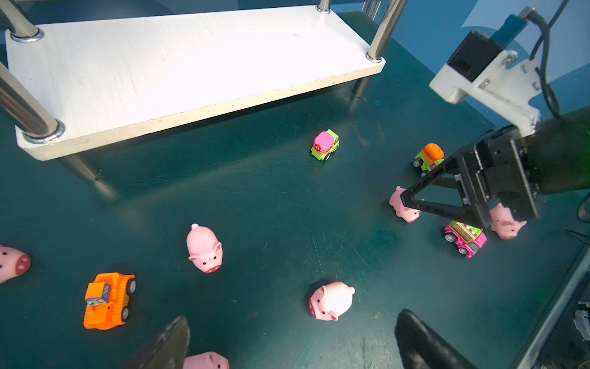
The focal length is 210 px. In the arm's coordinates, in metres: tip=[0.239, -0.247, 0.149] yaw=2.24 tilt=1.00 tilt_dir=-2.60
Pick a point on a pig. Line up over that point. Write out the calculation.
Pig: pixel (332, 300)
Spot straight below the gripper: (263, 330)
Offset right in the picture ≈ 0.066 m
Offset up in the picture ≈ 0.023 m
Picture right, in the arm's axes = (cos(yaw), sin(yaw)) = (cos(2.24), sin(2.24)) = (-0.620, 0.784)
Picture up, in the arm's axes = (-sin(yaw), cos(yaw)) = (-0.784, -0.620)
Move = offset right * picture right + offset up * picture up = 0.066 * (-0.620, 0.784) + 0.023 * (-0.784, -0.620) = (-0.059, 0.037) m
New position = tip + move = (0.239, -0.247) + (-0.059, 0.037) = (0.180, -0.210) m
Length of the move = sqrt((-0.059)^2 + 0.037^2) = 0.070 m
Lined up already (within 0.02 m)? 0.070 >= 0.02, so no
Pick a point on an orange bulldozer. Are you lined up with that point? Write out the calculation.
Orange bulldozer: pixel (106, 300)
Spot straight below the gripper: (263, 330)
Offset right in the picture ≈ -0.138 m
Offset up in the picture ≈ 0.022 m
Picture right, in the arm's axes = (cos(yaw), sin(yaw)) = (cos(2.24), sin(2.24)) = (-0.620, 0.784)
Picture up, in the arm's axes = (-sin(yaw), cos(yaw)) = (-0.784, -0.620)
Move = offset right * picture right + offset up * picture up = -0.138 * (-0.620, 0.784) + 0.022 * (-0.784, -0.620) = (0.068, -0.122) m
New position = tip + move = (0.239, -0.247) + (0.068, -0.122) = (0.307, -0.369) m
Length of the move = sqrt(0.068^2 + (-0.122)^2) = 0.140 m
Lined up (within 0.02 m)? 0.140 >= 0.02, so no
